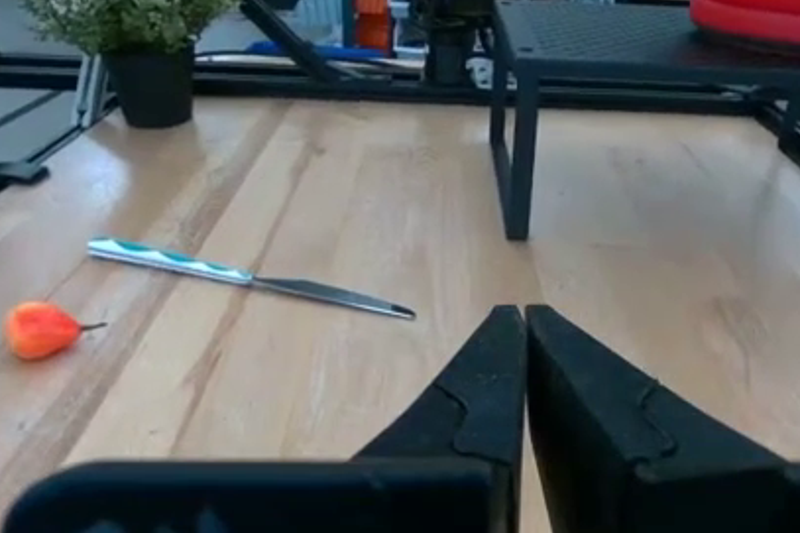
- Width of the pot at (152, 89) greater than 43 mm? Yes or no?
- yes
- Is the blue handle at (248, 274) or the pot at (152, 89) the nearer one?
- the blue handle
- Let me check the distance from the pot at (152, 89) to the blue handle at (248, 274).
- 29.8 cm
